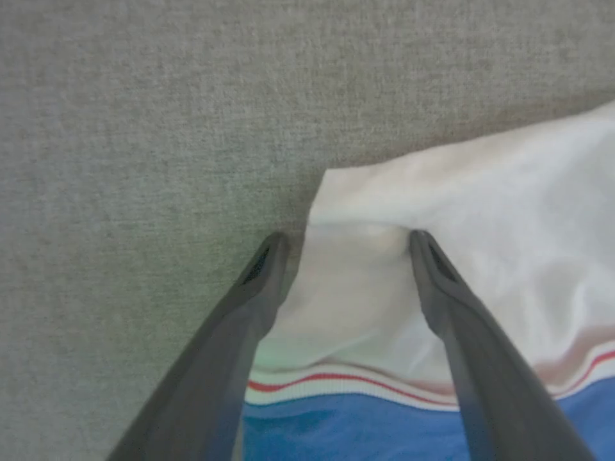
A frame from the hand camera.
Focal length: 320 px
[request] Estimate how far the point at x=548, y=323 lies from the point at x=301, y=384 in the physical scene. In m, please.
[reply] 0.092 meters.
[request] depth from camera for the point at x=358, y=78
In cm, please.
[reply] 8.6 centimeters.
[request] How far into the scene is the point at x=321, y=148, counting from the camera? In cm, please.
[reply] 9.3 centimeters.
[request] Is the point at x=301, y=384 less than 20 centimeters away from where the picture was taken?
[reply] Yes.
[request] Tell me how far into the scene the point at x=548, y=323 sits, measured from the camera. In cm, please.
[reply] 10.5 centimeters.
